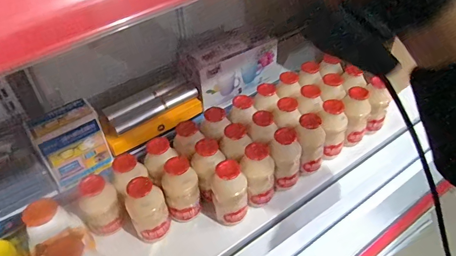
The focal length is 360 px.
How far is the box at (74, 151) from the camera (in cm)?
52.1
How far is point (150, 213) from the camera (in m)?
0.419
